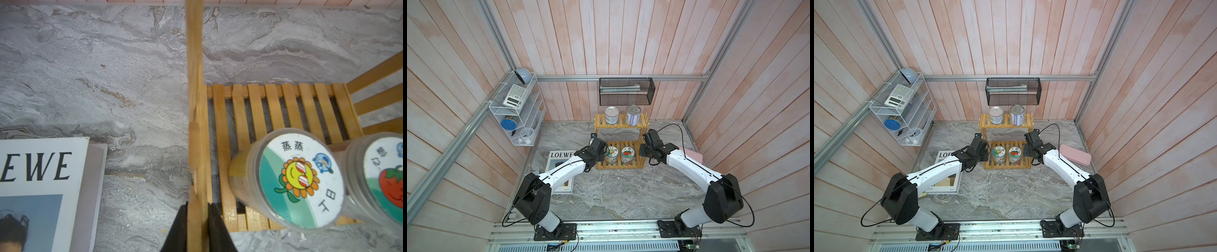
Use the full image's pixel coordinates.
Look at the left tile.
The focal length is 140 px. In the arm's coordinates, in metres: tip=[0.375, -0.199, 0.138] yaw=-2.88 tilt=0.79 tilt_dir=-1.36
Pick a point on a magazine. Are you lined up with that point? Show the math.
Magazine: pixel (43, 175)
Going straight down, the gripper lands at: (198, 208)
Offset right in the picture ≈ -0.187 m
Offset up in the picture ≈ 0.021 m
Picture right, in the arm's axes = (cos(yaw), sin(yaw)) = (cos(-2.88), sin(-2.88)) = (-0.966, -0.259)
Picture up, in the arm's axes = (-sin(yaw), cos(yaw)) = (0.259, -0.966)
Move = offset right * picture right + offset up * picture up = -0.187 * (-0.966, -0.259) + 0.021 * (0.259, -0.966) = (0.186, 0.028) m
Goal = tip + move = (0.375, -0.199) + (0.186, 0.028) = (0.561, -0.171) m
Distance to move = sqrt(0.186^2 + 0.028^2) = 0.188 m
Lined up (within 0.02 m)? 0.188 >= 0.02, so no
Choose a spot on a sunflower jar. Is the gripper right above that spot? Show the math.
Sunflower jar: pixel (299, 186)
Going straight down, the gripper lands at: (198, 208)
Offset right in the picture ≈ 0.087 m
Offset up in the picture ≈ 0.012 m
Picture right, in the arm's axes = (cos(yaw), sin(yaw)) = (cos(-2.88), sin(-2.88)) = (-0.966, -0.259)
Picture up, in the arm's axes = (-sin(yaw), cos(yaw)) = (0.259, -0.966)
Move = offset right * picture right + offset up * picture up = 0.087 * (-0.966, -0.259) + 0.012 * (0.259, -0.966) = (-0.081, -0.034) m
Goal = tip + move = (0.375, -0.199) + (-0.081, -0.034) = (0.294, -0.233) m
Distance to move = sqrt((-0.081)^2 + (-0.034)^2) = 0.088 m
Lined up (within 0.02 m)? 0.088 >= 0.02, so no
